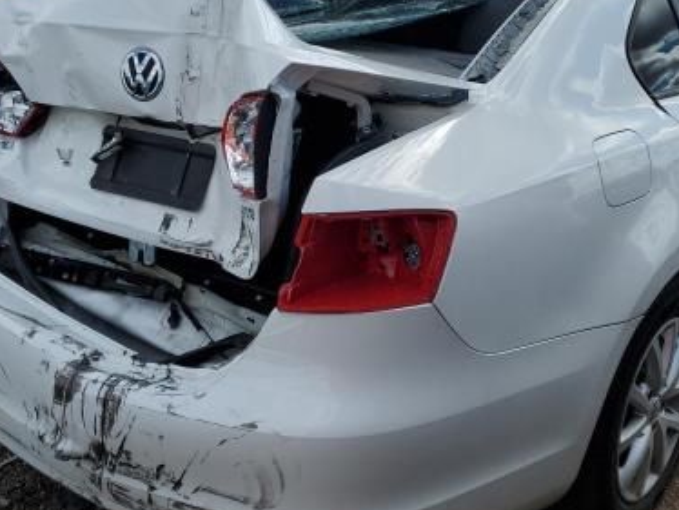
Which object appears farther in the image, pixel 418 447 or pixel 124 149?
pixel 124 149

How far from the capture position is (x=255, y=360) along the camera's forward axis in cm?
214

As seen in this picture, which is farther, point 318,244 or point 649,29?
point 649,29

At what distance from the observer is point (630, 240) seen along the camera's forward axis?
245cm

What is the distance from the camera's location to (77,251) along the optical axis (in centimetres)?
277

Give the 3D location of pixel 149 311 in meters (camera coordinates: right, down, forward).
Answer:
(-0.44, 0.13, 2.56)

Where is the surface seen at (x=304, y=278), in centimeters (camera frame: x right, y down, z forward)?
(-7, 5, 210)

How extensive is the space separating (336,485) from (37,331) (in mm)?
829

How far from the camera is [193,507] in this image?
2183 millimetres

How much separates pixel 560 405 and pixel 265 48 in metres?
0.99

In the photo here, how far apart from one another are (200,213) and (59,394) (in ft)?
1.59

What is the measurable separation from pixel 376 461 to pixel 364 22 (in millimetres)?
1449

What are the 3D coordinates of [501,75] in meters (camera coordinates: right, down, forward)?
(0.37, -0.41, 2.41)

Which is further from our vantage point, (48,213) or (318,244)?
(48,213)

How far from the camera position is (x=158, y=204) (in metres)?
2.44

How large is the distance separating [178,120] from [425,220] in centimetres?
65

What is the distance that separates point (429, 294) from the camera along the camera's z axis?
205 centimetres

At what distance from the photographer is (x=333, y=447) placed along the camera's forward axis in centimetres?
203

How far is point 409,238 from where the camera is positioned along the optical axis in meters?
2.07

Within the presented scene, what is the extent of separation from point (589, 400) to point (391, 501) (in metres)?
0.56

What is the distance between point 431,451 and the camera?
2.10 meters
